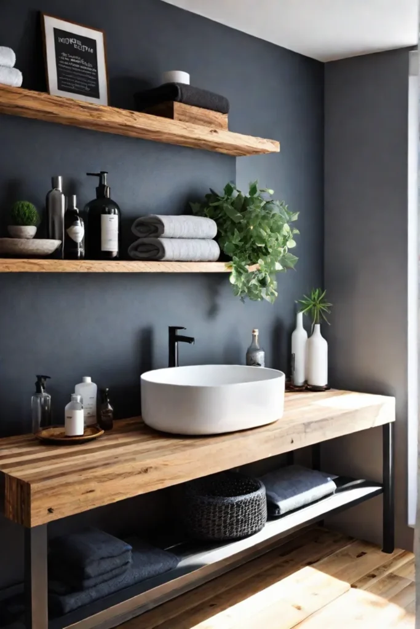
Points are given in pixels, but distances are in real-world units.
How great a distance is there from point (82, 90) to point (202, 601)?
6.54 feet

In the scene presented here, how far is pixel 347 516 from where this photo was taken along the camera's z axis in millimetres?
3438

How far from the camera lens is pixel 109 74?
252 centimetres

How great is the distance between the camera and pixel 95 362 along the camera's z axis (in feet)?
8.26

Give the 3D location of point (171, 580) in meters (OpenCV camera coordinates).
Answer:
(-0.12, 0.84, 2.15)

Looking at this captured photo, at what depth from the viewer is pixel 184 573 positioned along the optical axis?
2.21 meters

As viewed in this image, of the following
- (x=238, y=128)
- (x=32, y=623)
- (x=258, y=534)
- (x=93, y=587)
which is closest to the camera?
(x=32, y=623)

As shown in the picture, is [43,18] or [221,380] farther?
[221,380]

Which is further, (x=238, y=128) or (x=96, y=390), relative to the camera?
(x=238, y=128)

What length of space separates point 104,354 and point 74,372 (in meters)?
0.15

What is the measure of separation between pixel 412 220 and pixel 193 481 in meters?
1.58

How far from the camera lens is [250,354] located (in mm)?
2959

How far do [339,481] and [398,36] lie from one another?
6.79 feet

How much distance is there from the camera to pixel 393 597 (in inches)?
107

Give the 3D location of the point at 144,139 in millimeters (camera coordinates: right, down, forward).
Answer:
(-253, -681, 2635)

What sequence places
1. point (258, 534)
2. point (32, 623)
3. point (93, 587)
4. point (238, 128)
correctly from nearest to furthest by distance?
point (32, 623)
point (93, 587)
point (258, 534)
point (238, 128)

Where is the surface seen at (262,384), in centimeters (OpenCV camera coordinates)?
(18, 25, 237)

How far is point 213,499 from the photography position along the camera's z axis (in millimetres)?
2486

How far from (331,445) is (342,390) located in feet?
1.06

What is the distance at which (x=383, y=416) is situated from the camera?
9.96 ft

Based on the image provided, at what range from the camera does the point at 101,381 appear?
2.54 meters

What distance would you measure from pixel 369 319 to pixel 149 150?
1.40m
